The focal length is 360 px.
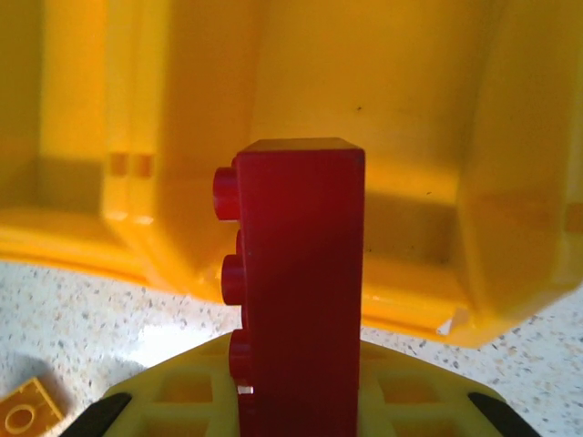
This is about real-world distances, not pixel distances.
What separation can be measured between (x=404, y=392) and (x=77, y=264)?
15.6cm

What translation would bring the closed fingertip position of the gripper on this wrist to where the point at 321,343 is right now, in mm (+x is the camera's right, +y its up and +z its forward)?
(3, 14, -33)

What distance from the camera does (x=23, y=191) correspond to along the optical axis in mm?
186

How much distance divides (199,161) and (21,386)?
0.192 meters

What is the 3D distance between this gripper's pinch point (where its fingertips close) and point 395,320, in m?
0.058

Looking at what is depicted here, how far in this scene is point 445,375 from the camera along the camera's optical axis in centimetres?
6.8

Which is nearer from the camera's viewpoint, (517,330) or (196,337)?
(517,330)

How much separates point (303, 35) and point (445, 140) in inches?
3.15

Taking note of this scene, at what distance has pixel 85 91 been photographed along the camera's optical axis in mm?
186

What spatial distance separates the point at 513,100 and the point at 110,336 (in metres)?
0.225

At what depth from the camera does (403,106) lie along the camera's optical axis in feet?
0.520

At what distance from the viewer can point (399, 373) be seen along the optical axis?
2.72 inches

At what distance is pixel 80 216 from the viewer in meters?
0.185

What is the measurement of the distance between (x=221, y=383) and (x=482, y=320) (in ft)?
0.294

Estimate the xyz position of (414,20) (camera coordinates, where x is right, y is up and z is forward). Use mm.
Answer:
(53, 88, 153)

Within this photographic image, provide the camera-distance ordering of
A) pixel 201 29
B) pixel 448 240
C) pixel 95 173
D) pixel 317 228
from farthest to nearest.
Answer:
pixel 95 173 > pixel 448 240 > pixel 201 29 > pixel 317 228

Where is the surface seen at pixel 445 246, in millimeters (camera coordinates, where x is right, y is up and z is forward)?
(70, -11, 162)

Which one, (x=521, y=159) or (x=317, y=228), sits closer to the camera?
(x=317, y=228)

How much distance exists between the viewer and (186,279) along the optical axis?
13.5cm

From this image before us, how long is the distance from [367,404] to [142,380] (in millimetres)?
42

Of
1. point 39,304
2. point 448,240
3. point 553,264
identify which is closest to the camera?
point 553,264

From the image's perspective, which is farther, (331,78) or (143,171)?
(331,78)

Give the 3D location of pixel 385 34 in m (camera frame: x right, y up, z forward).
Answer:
(0.041, 0.083, 0.156)

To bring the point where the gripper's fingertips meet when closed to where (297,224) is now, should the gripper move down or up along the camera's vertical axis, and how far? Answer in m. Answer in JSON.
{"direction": "up", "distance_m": 0.034}

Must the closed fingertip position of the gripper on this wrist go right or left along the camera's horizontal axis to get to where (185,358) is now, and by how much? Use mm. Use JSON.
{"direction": "left", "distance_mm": 24}

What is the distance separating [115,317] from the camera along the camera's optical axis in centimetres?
20.3

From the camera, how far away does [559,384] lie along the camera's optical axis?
161mm
